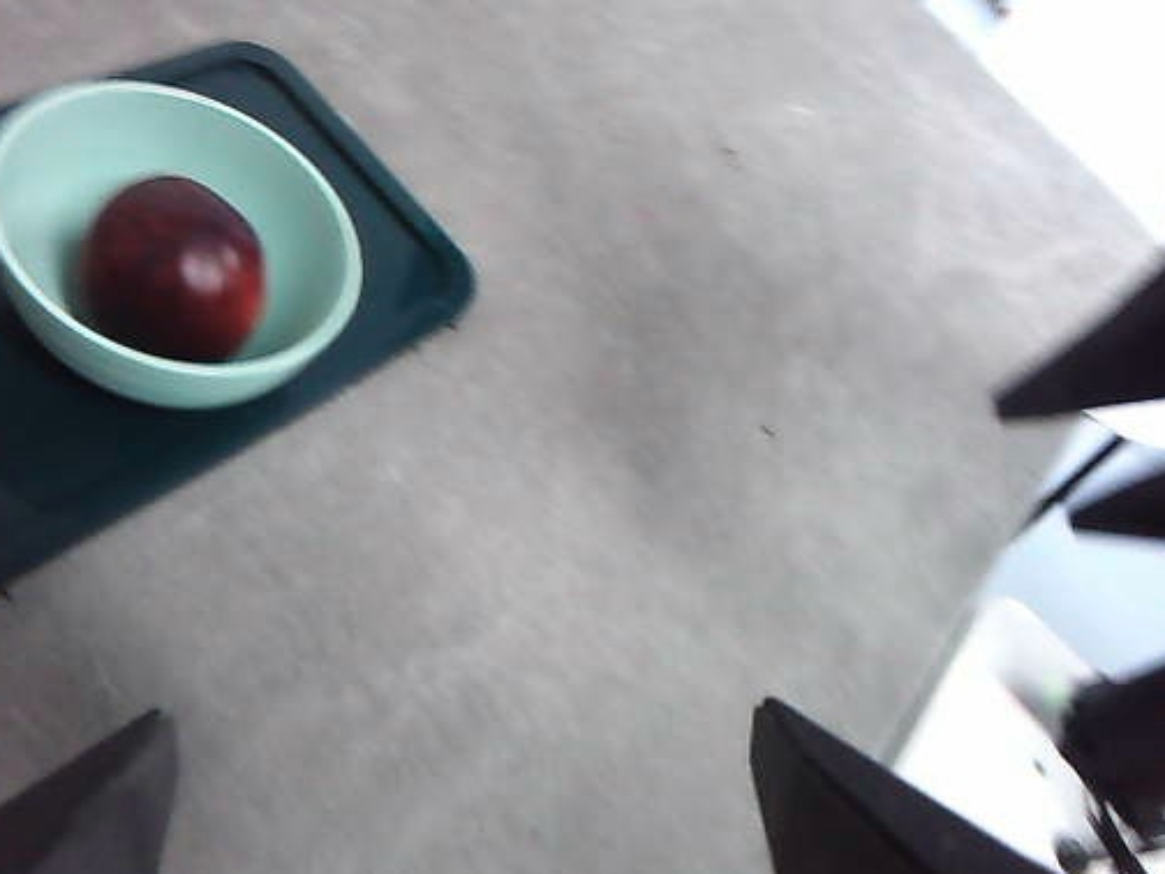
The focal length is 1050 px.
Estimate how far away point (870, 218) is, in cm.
64.4
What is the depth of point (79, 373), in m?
0.350
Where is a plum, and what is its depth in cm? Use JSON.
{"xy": [174, 267], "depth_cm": 34.3}
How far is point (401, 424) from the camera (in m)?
0.420
